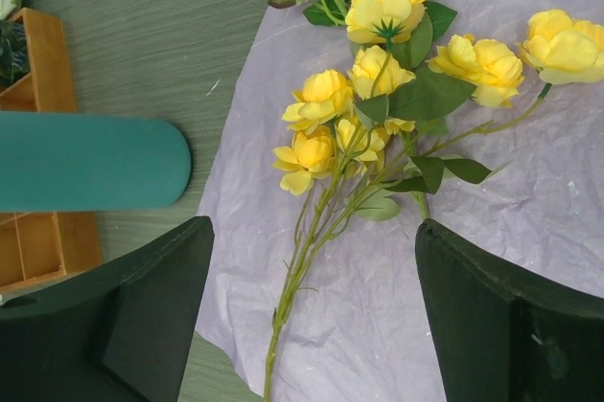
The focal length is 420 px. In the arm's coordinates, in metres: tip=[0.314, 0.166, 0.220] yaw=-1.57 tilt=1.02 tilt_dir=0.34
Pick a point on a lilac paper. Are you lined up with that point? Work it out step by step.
Lilac paper: pixel (599, 211)
Where the gripper would land if it went straight down: (437, 214)
Gap right in the picture ≈ 0.107 m
Gap up in the picture ≈ 0.003 m
Picture right, in the arm's axes = (cos(yaw), sin(yaw)) = (cos(-1.57), sin(-1.57)) = (0.001, -1.000)
Picture up, in the arm's axes = (-sin(yaw), cos(yaw)) = (1.000, 0.001)
Move = gap right × picture right + gap up × picture up = 0.107 × (0.001, -1.000) + 0.003 × (1.000, 0.001) = (0.003, -0.107) m
Goal = tip + move = (0.314, 0.166) + (0.003, -0.107) = (0.317, 0.059) m
Distance to move = √(0.003² + (-0.107)²) = 0.107 m
Lined up (within 0.02 m)? 0.107 ≥ 0.02, so no
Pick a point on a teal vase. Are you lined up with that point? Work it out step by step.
Teal vase: pixel (26, 162)
Where the gripper would land if it went straight down: (437, 214)
Gap right in the picture ≈ -0.266 m
Gap up in the picture ≈ 0.040 m
Picture right, in the arm's axes = (cos(yaw), sin(yaw)) = (cos(-1.57), sin(-1.57)) = (0.001, -1.000)
Picture up, in the arm's axes = (-sin(yaw), cos(yaw)) = (1.000, 0.001)
Move = gap right × picture right + gap up × picture up = -0.266 × (0.001, -1.000) + 0.040 × (1.000, 0.001) = (0.040, 0.266) m
Goal = tip + move = (0.314, 0.166) + (0.040, 0.266) = (0.354, 0.432) m
Distance to move = √(0.040² + 0.266²) = 0.269 m
Lined up (within 0.02 m)? 0.269 ≥ 0.02, so no
